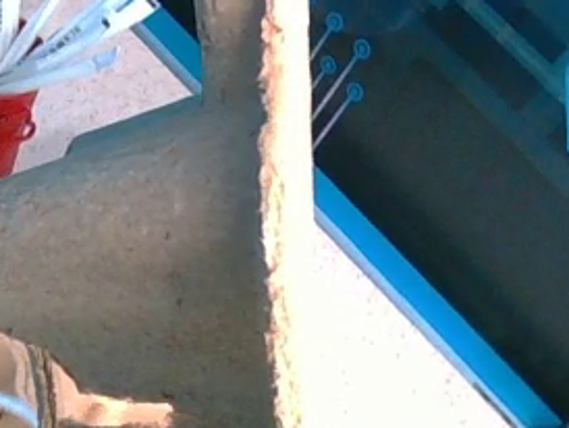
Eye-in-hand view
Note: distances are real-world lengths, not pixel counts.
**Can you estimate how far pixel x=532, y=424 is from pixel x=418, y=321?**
roughly 15 cm

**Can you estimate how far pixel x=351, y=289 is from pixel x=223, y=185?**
roughly 65 cm

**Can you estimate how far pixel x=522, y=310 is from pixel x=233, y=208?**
roughly 70 cm

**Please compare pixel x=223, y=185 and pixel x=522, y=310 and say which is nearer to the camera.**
pixel x=223, y=185

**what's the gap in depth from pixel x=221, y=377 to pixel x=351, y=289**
roughly 63 cm

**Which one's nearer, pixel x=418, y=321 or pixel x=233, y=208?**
pixel x=233, y=208

